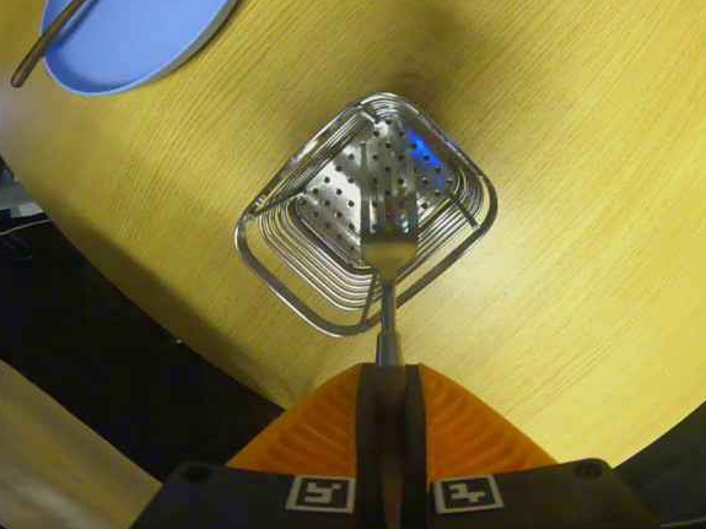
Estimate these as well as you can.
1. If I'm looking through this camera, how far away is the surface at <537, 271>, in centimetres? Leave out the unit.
24.7
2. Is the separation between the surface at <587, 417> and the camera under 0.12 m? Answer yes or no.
No
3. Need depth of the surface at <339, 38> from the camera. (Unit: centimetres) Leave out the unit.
21.2
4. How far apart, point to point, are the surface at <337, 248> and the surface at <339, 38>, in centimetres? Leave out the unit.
15.2
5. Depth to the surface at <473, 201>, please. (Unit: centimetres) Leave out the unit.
22.8
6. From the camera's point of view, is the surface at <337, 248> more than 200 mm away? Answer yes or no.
Yes
